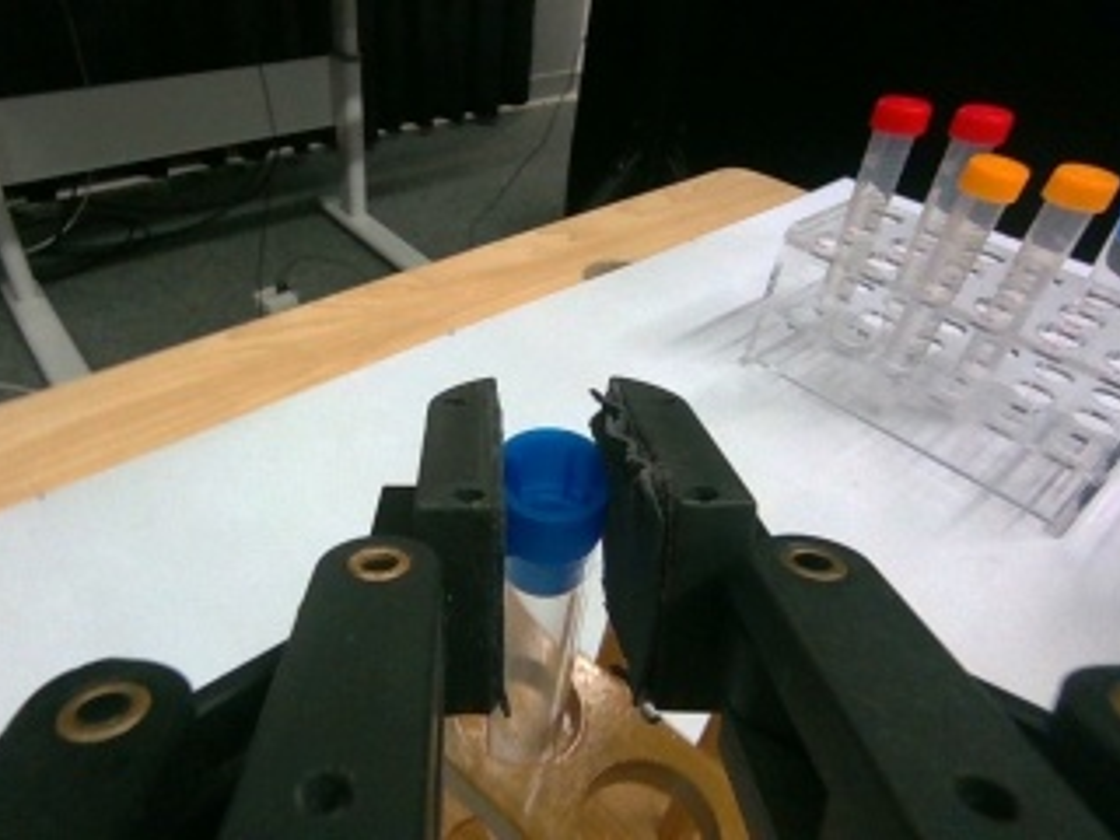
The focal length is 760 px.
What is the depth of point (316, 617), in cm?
6.4
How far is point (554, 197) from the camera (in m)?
2.08
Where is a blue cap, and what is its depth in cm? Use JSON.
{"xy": [554, 463], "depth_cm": 9.2}
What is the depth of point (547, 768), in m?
0.13
